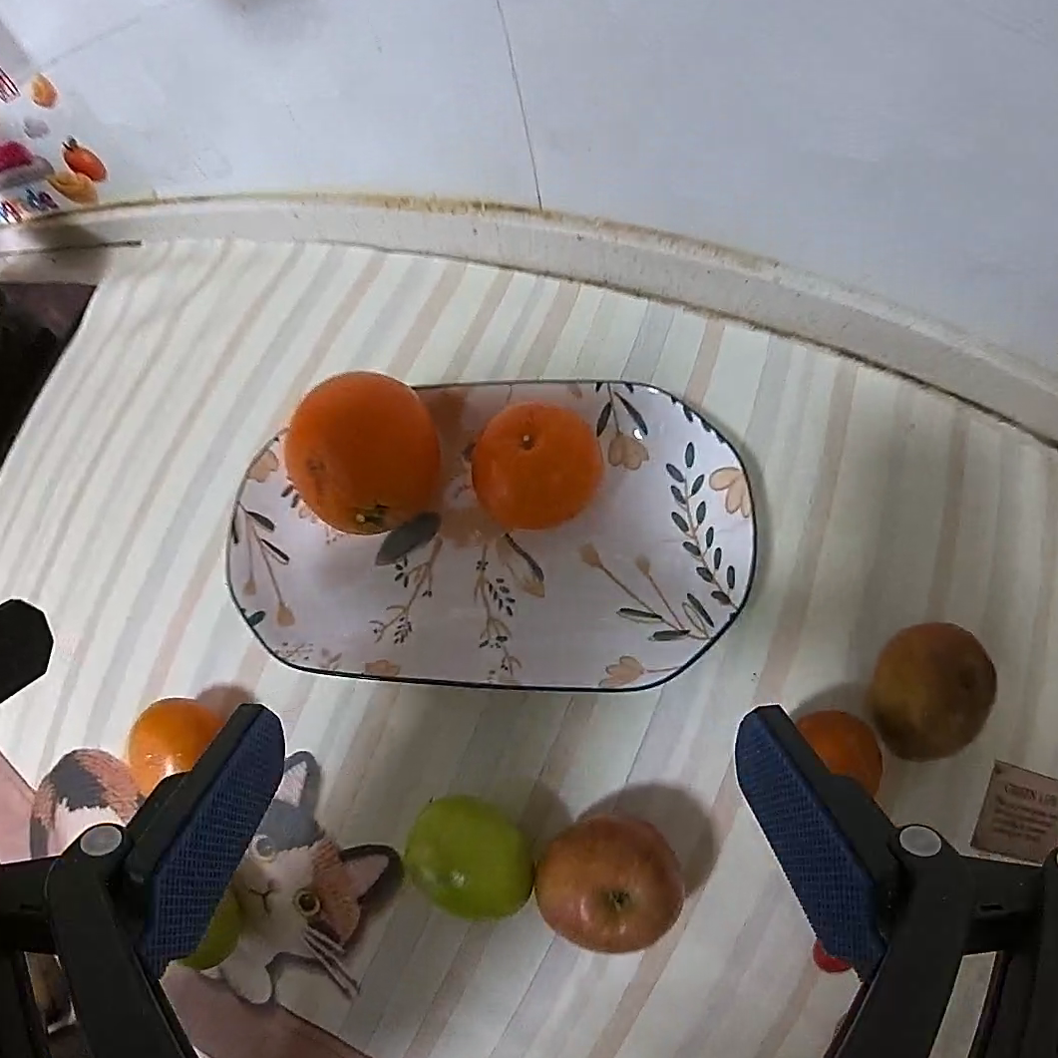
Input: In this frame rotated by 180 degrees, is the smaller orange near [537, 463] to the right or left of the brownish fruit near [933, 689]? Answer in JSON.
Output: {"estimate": "right"}
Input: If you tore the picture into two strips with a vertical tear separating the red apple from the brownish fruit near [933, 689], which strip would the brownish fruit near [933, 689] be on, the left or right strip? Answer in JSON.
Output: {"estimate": "right"}
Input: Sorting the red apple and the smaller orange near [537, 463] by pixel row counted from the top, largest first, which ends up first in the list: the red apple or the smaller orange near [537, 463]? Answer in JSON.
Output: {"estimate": "the red apple"}
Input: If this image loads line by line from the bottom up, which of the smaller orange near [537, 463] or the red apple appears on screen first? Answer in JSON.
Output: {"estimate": "the red apple"}
